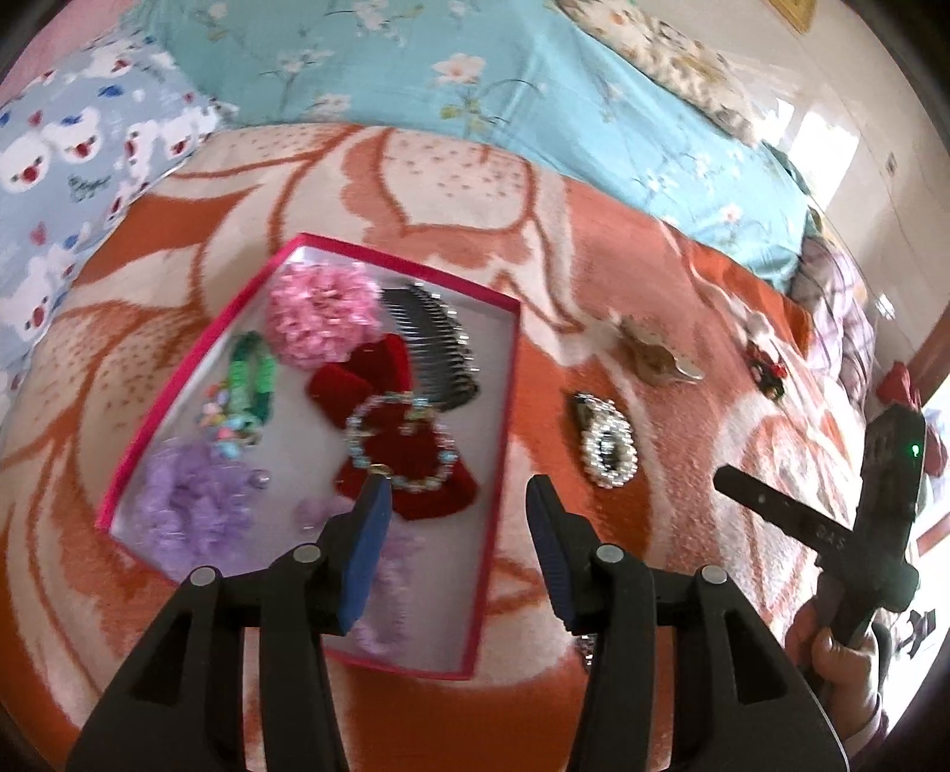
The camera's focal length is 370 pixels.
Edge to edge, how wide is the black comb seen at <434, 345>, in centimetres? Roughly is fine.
Approximately 5 cm.
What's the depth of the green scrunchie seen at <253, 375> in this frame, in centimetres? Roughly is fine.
Approximately 21 cm.
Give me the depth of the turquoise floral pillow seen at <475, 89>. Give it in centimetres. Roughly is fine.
Approximately 36 cm.
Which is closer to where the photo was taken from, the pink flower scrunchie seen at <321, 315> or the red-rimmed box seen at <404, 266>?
The pink flower scrunchie.
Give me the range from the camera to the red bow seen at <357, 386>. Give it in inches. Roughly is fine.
Approximately 9 in.
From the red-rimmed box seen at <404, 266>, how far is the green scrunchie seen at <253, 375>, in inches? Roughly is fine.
Approximately 6 in.
